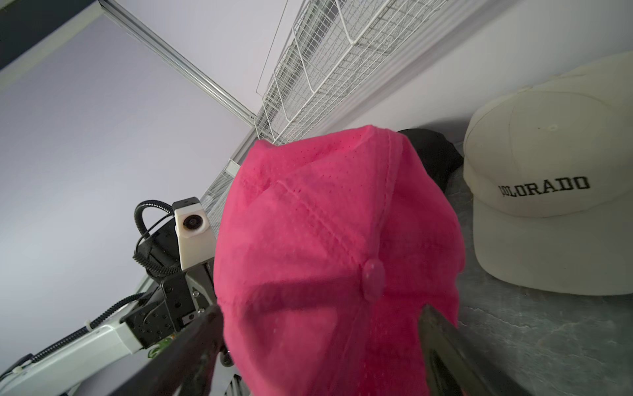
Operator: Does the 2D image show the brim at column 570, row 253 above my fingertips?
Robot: Yes.
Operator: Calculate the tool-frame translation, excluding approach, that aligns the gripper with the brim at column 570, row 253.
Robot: Move 25.8 cm right and 6.6 cm down.
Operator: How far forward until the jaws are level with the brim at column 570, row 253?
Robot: Around 11.7 cm to go.
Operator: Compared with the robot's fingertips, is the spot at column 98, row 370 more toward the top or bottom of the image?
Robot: The spot at column 98, row 370 is nearer the bottom of the image than the robot's fingertips.
